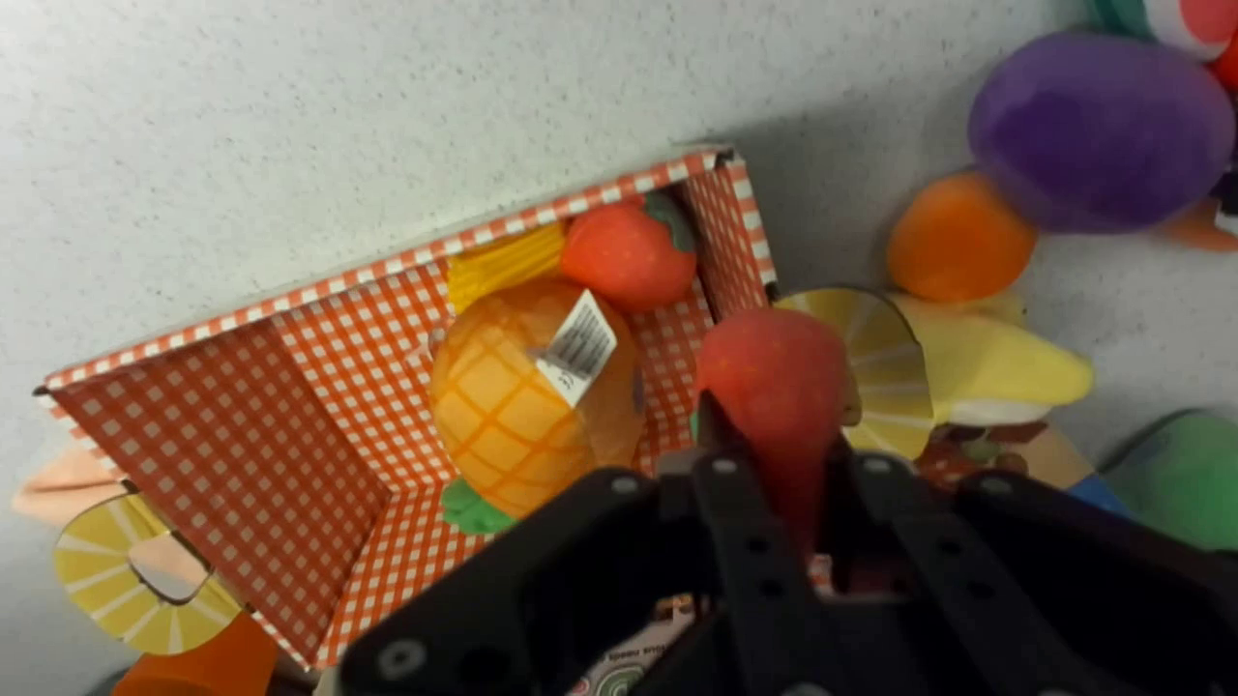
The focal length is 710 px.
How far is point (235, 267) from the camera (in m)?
0.345
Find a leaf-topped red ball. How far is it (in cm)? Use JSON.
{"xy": [630, 254], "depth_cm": 26.9}
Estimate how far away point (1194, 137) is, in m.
0.242
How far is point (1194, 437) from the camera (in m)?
0.343
